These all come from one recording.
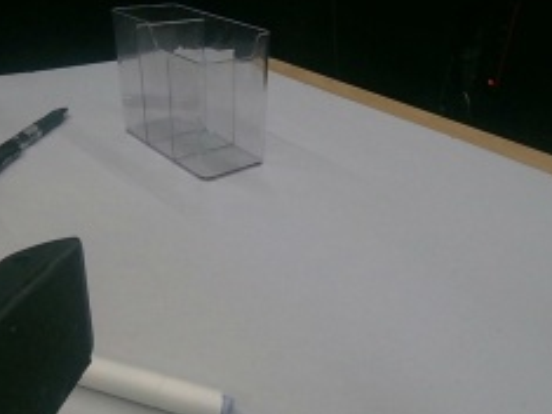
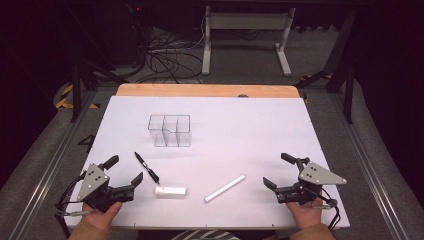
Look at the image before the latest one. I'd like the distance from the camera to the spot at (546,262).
I'd estimate 31.3 cm.
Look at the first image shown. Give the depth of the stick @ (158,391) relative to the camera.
Its depth is about 19.6 cm.
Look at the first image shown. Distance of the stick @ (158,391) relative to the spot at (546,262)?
I get 24.5 cm.
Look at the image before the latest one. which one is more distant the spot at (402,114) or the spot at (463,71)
I'd go with the spot at (463,71).
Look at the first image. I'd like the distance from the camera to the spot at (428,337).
Approximately 24.8 cm.
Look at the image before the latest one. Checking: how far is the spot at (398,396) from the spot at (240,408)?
~6.7 cm
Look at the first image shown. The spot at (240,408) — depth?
About 20.5 cm from the camera.
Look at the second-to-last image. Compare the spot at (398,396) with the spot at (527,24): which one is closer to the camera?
Should be the spot at (398,396).
